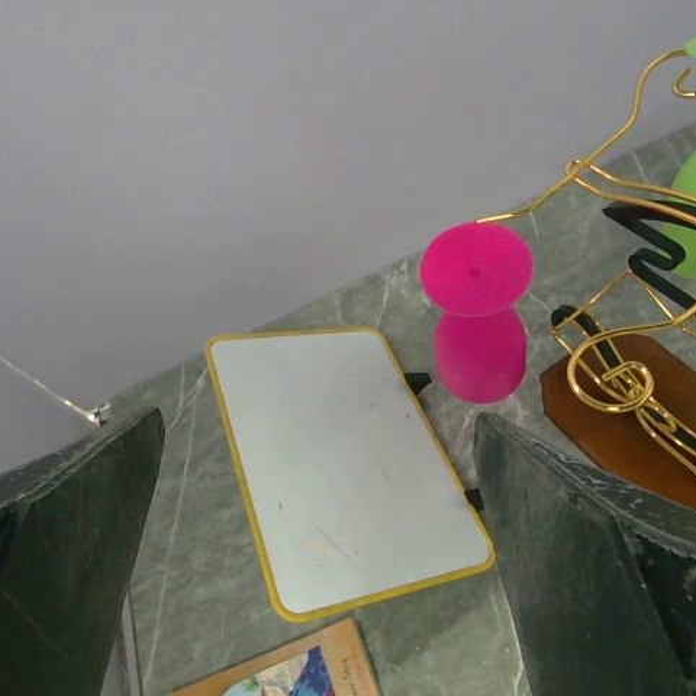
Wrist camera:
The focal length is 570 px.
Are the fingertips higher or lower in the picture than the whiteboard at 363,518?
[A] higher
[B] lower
A
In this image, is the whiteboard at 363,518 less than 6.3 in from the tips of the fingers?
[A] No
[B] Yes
A
